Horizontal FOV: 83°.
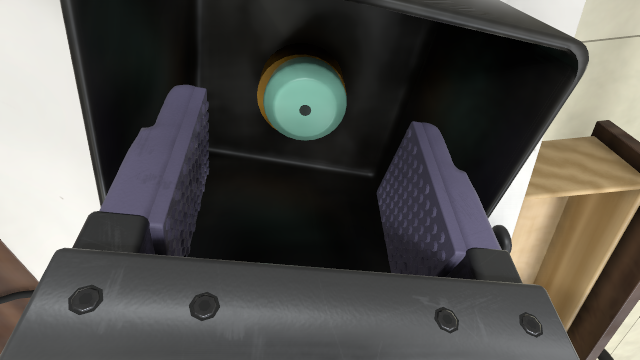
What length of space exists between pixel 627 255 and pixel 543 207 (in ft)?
0.412

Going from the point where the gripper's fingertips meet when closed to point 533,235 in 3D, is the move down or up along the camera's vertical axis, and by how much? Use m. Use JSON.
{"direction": "down", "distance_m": 0.105}

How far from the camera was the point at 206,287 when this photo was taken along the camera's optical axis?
62 mm

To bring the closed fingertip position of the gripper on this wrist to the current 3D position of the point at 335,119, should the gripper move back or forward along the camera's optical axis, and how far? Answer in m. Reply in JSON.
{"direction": "forward", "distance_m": 0.047}

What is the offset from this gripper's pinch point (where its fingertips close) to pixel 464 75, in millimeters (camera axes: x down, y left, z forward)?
(-31, -64, 17)

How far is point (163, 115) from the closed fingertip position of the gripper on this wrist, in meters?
0.049

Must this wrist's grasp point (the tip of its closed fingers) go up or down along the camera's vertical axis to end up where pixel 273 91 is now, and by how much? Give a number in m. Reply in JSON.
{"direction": "up", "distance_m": 0.029}

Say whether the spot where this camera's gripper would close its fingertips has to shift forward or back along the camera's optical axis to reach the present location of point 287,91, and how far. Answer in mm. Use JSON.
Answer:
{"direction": "forward", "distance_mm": 37}

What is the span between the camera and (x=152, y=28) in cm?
12.8

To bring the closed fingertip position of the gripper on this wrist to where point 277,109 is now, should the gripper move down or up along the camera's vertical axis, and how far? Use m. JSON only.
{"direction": "up", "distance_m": 0.022}

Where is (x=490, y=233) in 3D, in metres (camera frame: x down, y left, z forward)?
(0.014, -0.044, 0.094)

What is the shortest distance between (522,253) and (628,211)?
0.213 m

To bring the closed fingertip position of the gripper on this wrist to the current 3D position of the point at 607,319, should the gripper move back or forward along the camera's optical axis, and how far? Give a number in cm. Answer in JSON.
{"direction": "forward", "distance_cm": 39.3}

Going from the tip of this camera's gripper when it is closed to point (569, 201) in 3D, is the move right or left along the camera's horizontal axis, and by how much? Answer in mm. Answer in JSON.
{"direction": "right", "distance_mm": 392}

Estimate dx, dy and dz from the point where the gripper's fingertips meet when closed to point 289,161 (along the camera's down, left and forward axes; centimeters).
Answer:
(0.0, 1.4, 10.3)

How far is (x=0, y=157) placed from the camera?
0.755ft

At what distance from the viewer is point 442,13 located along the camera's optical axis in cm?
8.2

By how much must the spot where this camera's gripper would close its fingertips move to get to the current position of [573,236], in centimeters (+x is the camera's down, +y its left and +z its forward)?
(9.9, -39.7, 43.3)

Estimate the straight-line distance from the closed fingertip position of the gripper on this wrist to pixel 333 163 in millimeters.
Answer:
107

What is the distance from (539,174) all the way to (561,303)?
11.64 inches
